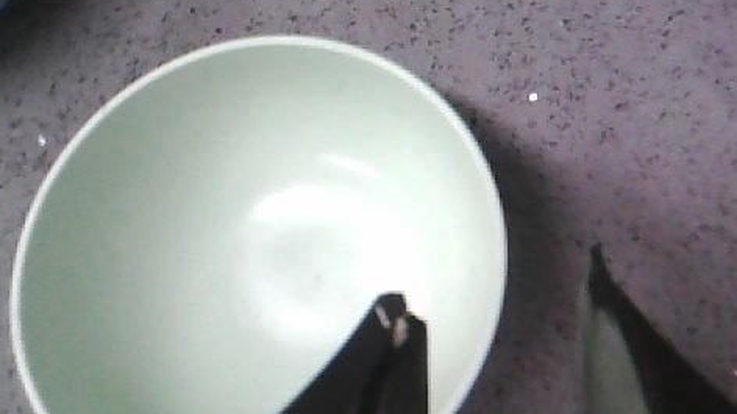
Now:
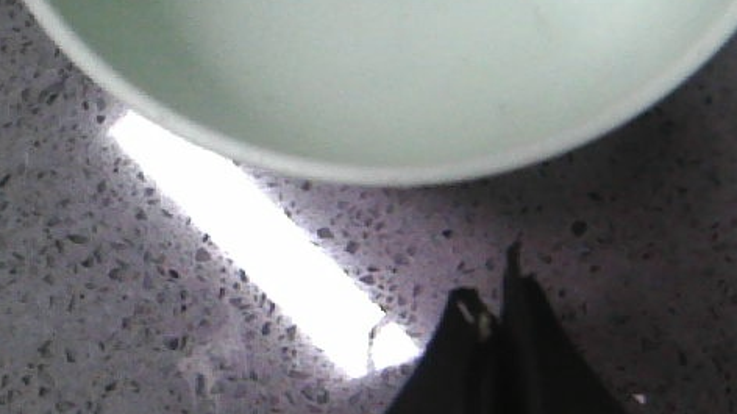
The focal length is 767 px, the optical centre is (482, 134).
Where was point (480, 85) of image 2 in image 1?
hidden
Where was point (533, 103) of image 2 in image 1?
out of view
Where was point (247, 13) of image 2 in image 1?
[197, 401]
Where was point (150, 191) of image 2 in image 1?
out of view
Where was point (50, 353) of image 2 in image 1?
out of view
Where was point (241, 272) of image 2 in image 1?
out of view
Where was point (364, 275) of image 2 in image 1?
out of view
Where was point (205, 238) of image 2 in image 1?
out of view
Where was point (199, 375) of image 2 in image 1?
out of view
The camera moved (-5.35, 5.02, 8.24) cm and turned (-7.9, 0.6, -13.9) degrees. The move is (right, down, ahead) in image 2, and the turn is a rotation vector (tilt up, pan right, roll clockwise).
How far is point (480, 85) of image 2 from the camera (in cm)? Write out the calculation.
Same point in image 1: hidden, so can't triangulate
Depth by eye ~ 15.8 cm
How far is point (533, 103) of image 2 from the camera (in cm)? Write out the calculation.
Same point in image 1: out of view, so can't triangulate
Depth by eye ~ 14.9 cm
